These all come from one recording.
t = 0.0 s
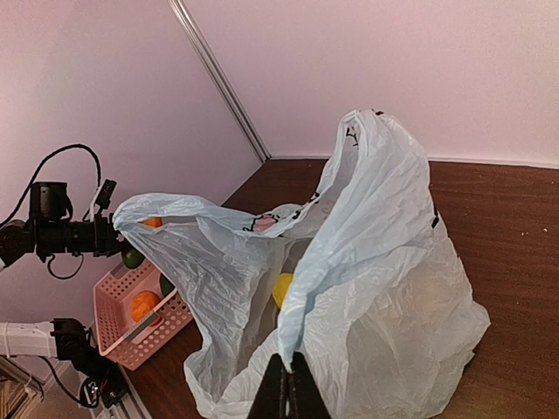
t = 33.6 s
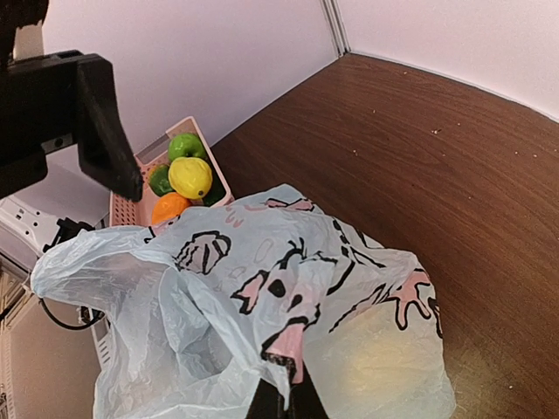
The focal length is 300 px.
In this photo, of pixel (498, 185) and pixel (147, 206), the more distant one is pixel (147, 206).
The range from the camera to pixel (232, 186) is 51 cm.
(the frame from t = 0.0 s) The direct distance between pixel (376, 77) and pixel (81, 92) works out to 70 cm.
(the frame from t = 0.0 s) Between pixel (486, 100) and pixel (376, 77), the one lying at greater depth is pixel (376, 77).
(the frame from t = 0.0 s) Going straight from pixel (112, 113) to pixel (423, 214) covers 77 cm.
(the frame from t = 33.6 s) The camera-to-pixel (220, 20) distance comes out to 54 cm.
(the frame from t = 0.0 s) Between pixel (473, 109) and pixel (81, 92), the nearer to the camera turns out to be pixel (473, 109).
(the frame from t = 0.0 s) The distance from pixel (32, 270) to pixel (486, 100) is 106 cm.
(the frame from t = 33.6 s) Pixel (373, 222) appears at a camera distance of 37 cm.
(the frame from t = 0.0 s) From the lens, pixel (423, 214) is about 15 cm away.
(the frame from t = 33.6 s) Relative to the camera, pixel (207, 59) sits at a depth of 57 cm.
